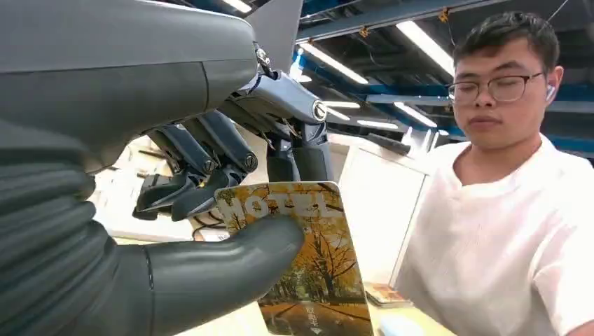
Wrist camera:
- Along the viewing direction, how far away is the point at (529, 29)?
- About 44.9cm.
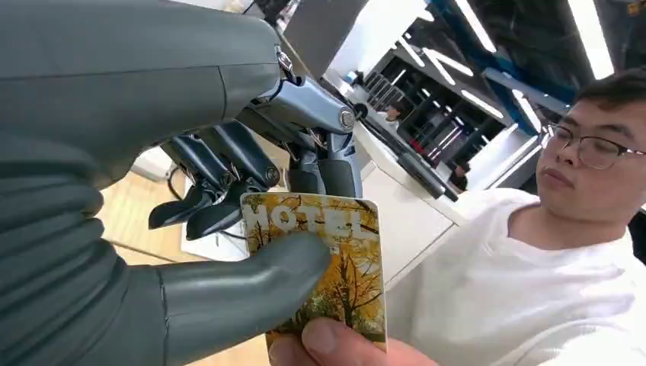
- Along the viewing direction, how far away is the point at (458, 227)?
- About 49.8cm.
